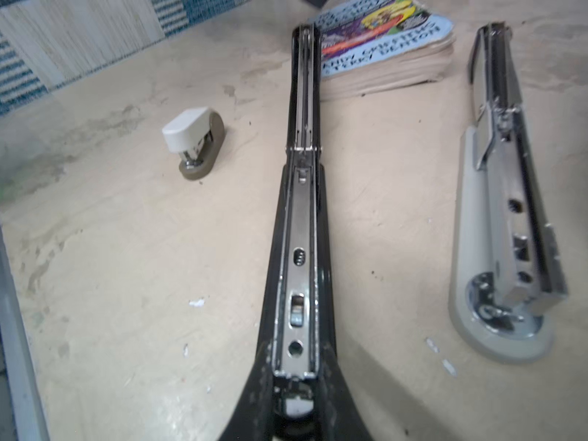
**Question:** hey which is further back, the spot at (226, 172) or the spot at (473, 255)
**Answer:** the spot at (226, 172)

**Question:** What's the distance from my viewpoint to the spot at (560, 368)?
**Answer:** 102 mm

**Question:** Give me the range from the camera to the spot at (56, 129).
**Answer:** 324 mm

